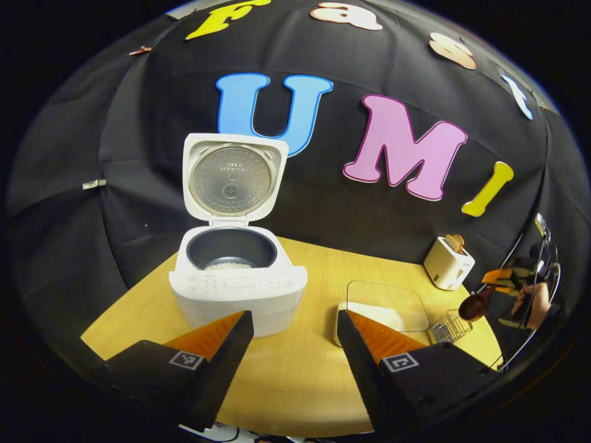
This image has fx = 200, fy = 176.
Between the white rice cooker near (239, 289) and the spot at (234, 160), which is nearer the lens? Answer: The white rice cooker near (239, 289)
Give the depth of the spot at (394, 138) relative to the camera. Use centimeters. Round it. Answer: About 46 cm
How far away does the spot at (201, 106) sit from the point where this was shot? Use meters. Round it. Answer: About 0.46 m
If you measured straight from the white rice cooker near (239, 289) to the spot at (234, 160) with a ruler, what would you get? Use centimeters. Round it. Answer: About 32 cm
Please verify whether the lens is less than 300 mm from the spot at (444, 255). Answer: Nope
